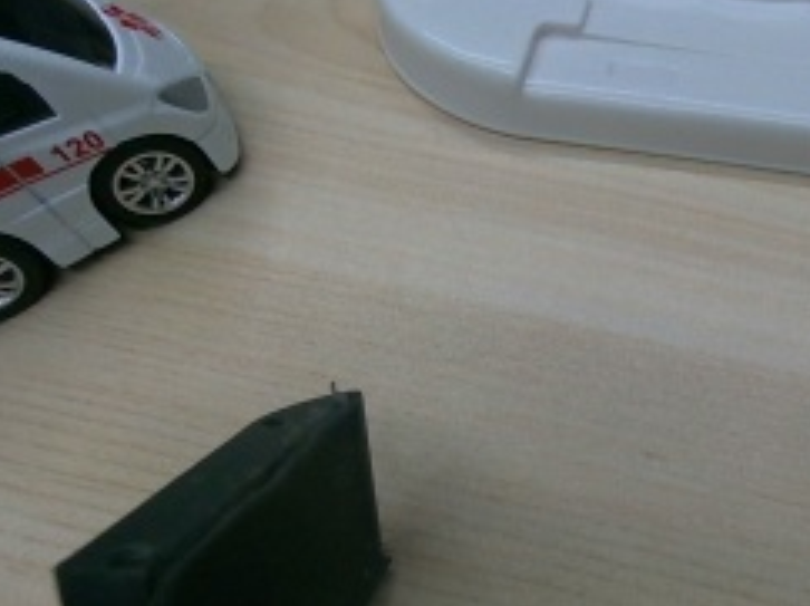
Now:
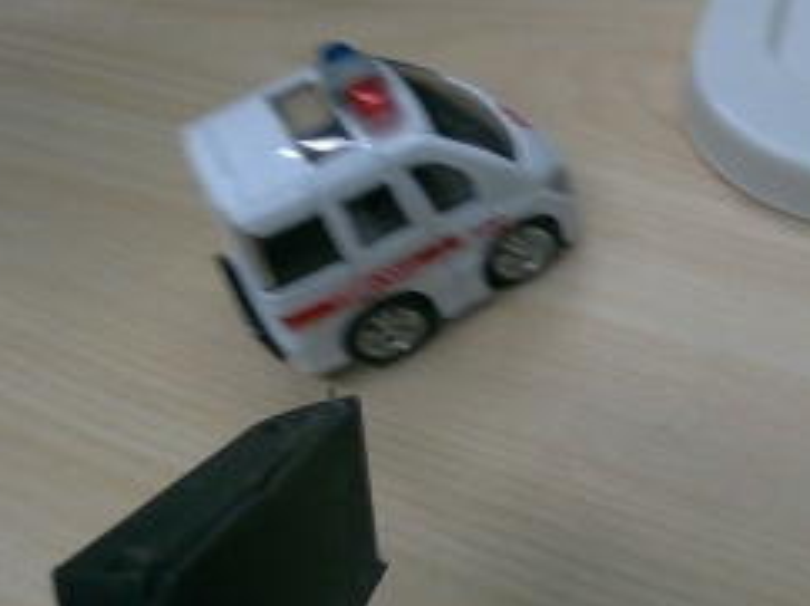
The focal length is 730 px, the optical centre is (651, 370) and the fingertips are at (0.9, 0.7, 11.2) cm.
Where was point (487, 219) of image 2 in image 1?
[75, 139]
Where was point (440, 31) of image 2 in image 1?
out of view
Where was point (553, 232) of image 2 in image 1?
[197, 158]
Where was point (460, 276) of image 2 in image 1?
[60, 211]
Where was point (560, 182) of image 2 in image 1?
[193, 96]
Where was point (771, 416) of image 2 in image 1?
[443, 352]
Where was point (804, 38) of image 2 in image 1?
out of view
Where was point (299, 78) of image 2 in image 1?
out of view
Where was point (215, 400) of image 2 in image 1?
out of view
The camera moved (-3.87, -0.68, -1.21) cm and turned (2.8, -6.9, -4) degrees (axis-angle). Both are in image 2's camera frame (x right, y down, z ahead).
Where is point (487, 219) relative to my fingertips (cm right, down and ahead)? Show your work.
Match in image 1: (75, 139)
Lens distortion: small
Without the rotation = (75, 139) rotated by (-2.8, 6.9, 4) degrees = (227, 161)
Disparity in x = 227 - 487 = -260 px
Pixels from centre = 227 - 651 = -424 px
Depth = (focal length × move right - pixels from centre × move ahead) / disparity = (730 × (-3.87) - (-424) × (-1.21)) / (-260) = (-2825.1 - 513.04) / (-260) = -3338.14 / (-260) = 12.8 cm
Right of the camera = (x - centre x) × depth / focal length = (487 - 651) × 12.8 / 730 = -2.9 cm
Down from the camera = (y - centre y) × depth / focal length = (219 - 370) × 12.8 / 730 = -2.6 cm
From the fingertips = (right, down, depth) - fingertips = (-2.9, -2.6, 12.8) - (0.9, 0.7, 11.2) = (-3.8, -3.3, 1.6) cm
Between the fingers? no
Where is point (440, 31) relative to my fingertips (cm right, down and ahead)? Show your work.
Match in image 1: out of view, so can't triangulate
Depth by eye ≈ 18.9 cm
Right of the camera = (x - centre x) × depth / focal length = (440 - 651) × 18.9 / 730 = -5.5 cm
Down from the camera = (y - centre y) × depth / focal length = (31 - 370) × 18.9 / 730 = -8.8 cm
From the fingertips = (right, down, depth) - fingertips = (-5.5, -8.8, 18.9) - (0.9, 0.7, 11.2) = (-6.4, -9.5, 7.7) cm
Between the fingers? no
